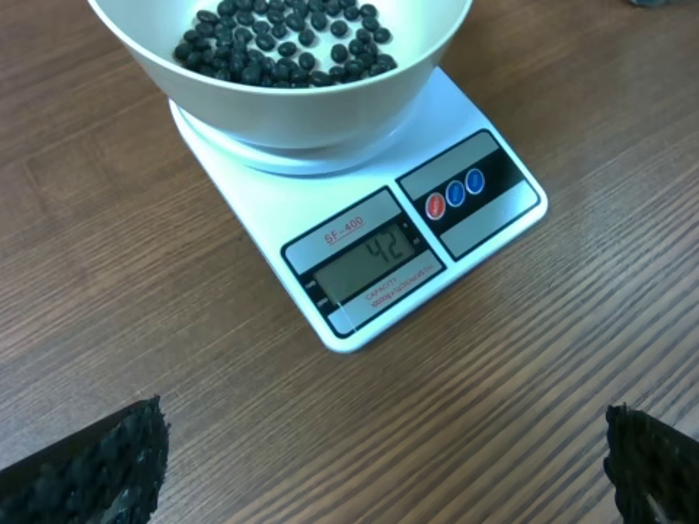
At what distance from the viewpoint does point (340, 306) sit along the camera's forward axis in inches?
9.21

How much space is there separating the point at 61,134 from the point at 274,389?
0.193 meters

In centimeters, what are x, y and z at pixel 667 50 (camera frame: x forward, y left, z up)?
(33.2, -24.0, 16.1)

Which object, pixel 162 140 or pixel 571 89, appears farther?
pixel 571 89

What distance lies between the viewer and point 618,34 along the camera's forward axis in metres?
0.336

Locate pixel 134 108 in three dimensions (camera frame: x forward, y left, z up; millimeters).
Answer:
(295, 127, 92)

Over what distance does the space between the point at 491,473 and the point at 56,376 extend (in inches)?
8.44

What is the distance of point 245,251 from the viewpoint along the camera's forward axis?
26.4 cm

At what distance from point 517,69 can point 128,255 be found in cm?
27.3

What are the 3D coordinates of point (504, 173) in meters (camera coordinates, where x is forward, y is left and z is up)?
(0.263, -0.089, 0.050)

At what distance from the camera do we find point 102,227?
0.875 ft

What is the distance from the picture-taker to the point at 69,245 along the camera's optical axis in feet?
0.861

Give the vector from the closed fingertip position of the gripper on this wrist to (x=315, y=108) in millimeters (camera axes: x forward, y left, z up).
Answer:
(88, 22, 93)

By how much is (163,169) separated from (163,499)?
0.172 metres

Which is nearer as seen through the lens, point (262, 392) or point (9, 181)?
point (262, 392)

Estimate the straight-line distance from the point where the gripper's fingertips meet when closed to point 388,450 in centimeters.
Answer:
14.5

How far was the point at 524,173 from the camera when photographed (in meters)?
0.265

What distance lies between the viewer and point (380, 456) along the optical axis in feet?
0.745

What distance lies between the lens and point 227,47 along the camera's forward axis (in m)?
0.256

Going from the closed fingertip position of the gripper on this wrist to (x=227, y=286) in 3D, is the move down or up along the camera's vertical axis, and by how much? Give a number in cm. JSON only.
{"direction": "up", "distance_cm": 2.1}

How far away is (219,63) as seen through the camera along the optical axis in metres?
0.247

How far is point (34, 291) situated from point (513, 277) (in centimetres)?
25.1

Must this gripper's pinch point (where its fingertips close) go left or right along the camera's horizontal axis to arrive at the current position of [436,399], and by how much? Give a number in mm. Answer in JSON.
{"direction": "right", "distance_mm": 35}

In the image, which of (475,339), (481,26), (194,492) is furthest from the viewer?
(481,26)

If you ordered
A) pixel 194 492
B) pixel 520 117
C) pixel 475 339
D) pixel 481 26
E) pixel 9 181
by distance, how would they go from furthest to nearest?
pixel 481 26 → pixel 520 117 → pixel 9 181 → pixel 475 339 → pixel 194 492

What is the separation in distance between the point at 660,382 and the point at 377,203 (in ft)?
0.603

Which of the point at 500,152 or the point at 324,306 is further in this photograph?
the point at 500,152
